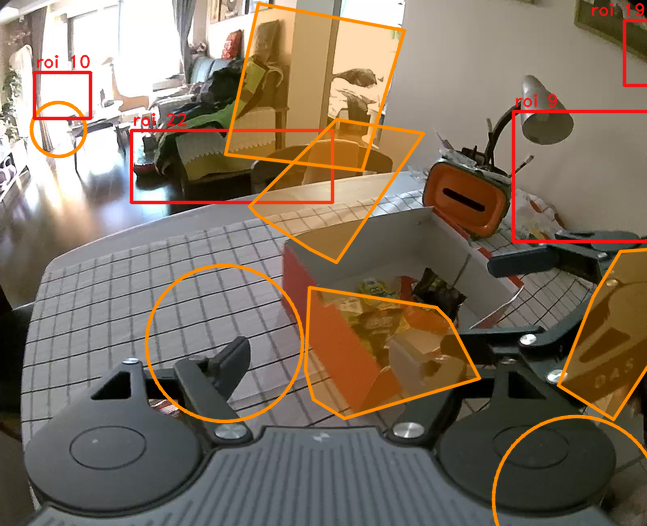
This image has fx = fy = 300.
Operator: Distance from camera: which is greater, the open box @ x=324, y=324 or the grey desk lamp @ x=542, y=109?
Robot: The grey desk lamp.
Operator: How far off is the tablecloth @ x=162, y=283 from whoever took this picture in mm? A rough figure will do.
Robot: ~445 mm.
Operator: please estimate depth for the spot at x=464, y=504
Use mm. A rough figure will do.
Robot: ~36 mm.
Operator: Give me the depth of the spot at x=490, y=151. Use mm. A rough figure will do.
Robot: ~583 mm.
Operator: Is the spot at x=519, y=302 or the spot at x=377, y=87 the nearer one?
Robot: The spot at x=519, y=302.
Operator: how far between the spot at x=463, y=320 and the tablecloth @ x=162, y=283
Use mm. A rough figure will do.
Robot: ~489 mm.
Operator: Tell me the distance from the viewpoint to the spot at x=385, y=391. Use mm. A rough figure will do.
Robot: ~309 mm.
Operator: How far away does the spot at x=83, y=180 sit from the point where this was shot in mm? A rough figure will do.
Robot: ~2273 mm.
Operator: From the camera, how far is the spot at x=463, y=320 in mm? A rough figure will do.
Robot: ~443 mm.
